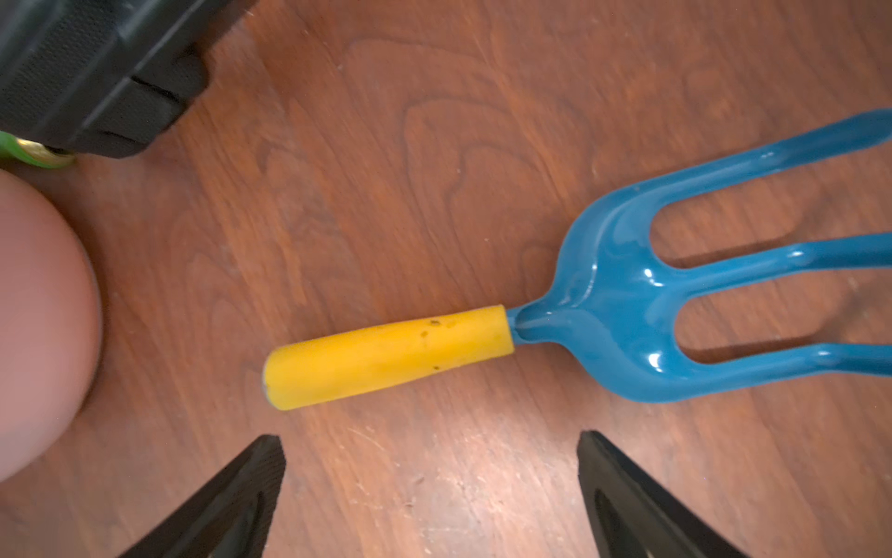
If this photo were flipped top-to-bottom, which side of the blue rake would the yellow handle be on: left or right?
left
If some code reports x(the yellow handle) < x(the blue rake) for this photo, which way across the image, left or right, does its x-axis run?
right
